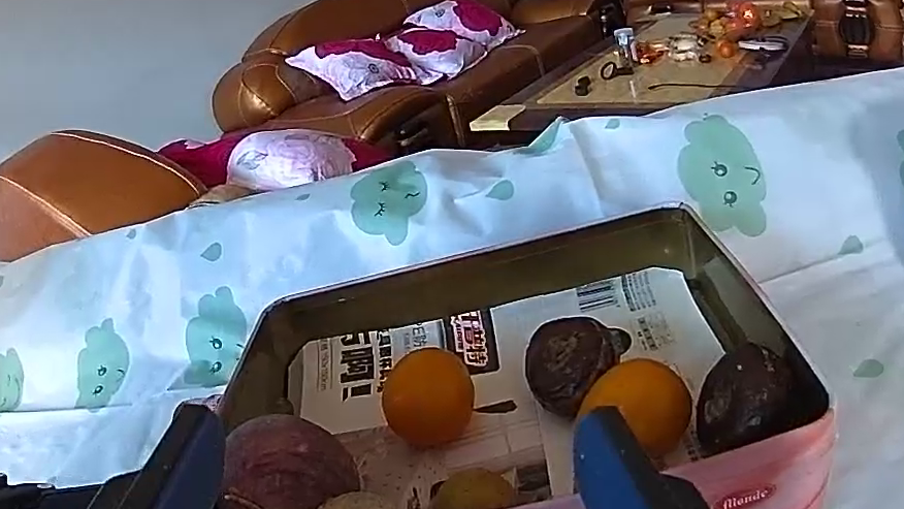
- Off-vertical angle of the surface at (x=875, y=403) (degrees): 90°
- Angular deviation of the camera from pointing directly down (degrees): 63°
